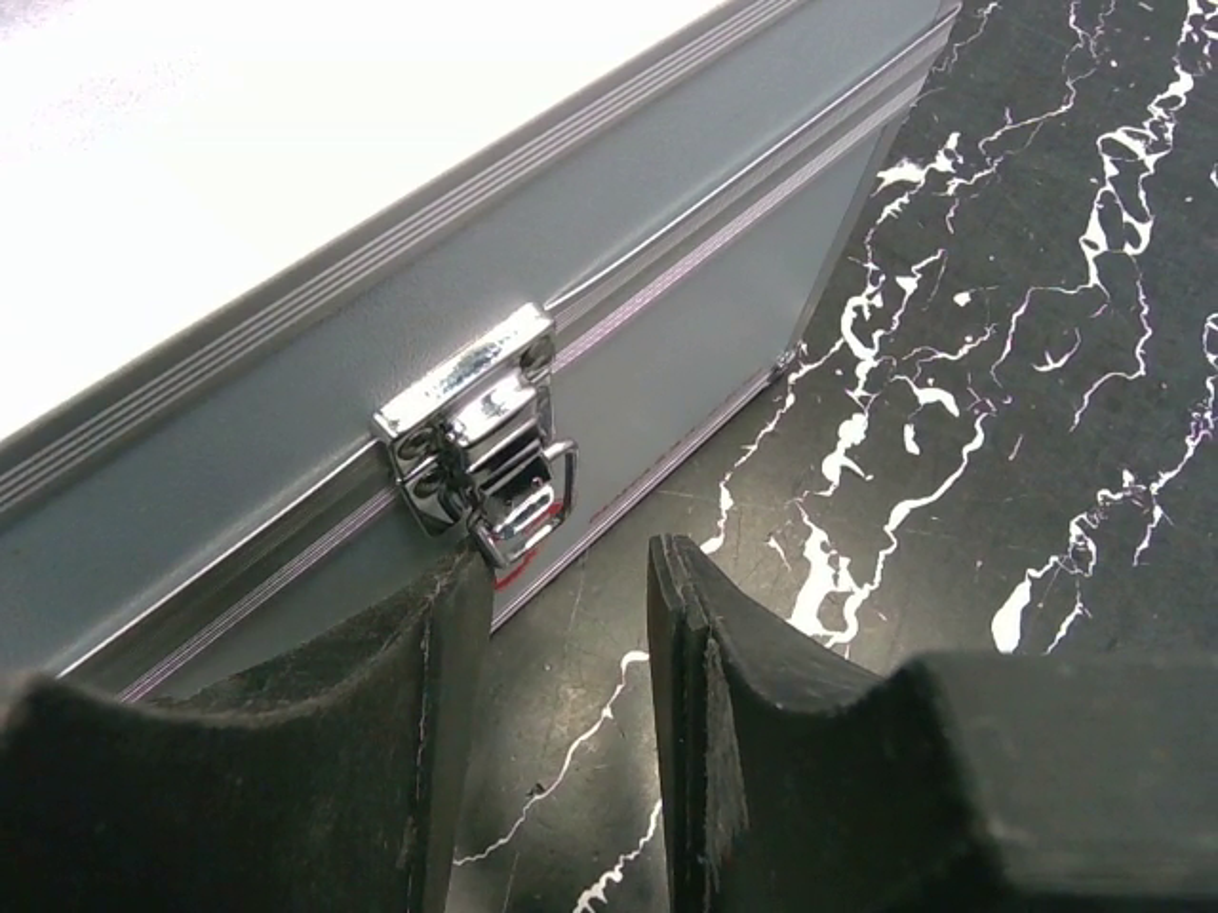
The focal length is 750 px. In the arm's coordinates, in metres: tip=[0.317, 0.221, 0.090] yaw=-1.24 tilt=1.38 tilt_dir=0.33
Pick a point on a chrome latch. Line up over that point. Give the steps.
Chrome latch: at (476, 455)
Spot straight below the gripper: (570, 645)
Offset right in the picture ≈ -0.013 m
Offset up in the picture ≈ -0.005 m, after correcting for the viewing angle (in raw pixels, the point is above the landing spot)
Picture right, in the arm's axes = (cos(yaw), sin(yaw)) = (cos(-1.24), sin(-1.24)) = (0.325, -0.946)
Picture up, in the arm's axes = (-sin(yaw), cos(yaw)) = (0.946, 0.325)
Move = offset right × picture right + offset up × picture up = -0.013 × (0.325, -0.946) + (-0.005) × (0.946, 0.325) = (-0.009, 0.011) m
Goal = tip + move = (0.317, 0.221) + (-0.009, 0.011) = (0.308, 0.232) m
Distance to move = √((-0.009)² + 0.011²) = 0.014 m
Lined up before the move (within 0.02 m)? 0.014 < 0.02, so yes
